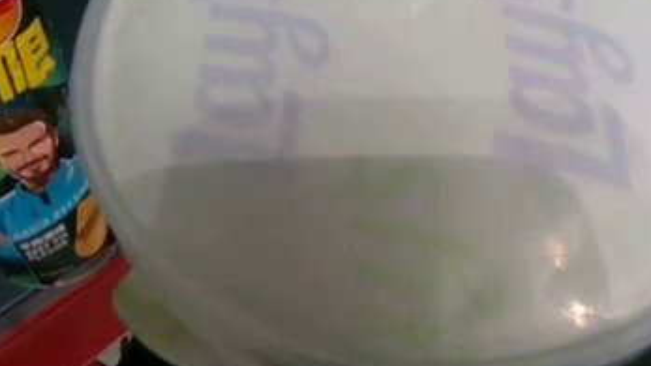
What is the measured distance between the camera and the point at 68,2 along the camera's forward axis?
44.2 cm

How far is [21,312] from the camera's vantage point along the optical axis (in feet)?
0.939

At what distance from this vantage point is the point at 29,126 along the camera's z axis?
22.1 cm

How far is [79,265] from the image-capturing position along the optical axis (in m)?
0.286

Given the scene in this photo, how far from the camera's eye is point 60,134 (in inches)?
9.28

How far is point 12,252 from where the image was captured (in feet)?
0.874
